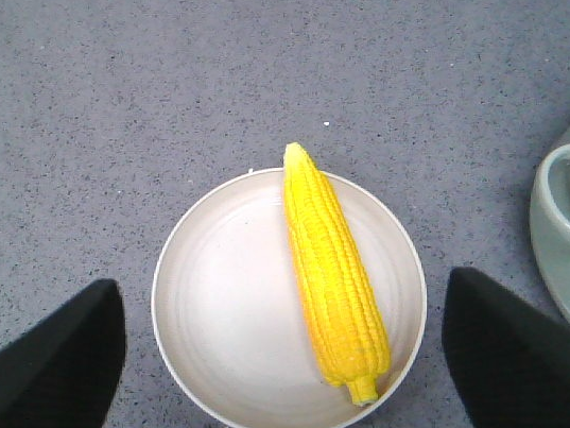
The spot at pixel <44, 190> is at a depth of 45.9cm.
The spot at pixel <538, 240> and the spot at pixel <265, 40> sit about 31.9cm from each other.
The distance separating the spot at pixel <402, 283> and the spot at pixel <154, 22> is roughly 37.1cm.
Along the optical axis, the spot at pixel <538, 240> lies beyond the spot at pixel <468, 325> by 26.7cm.
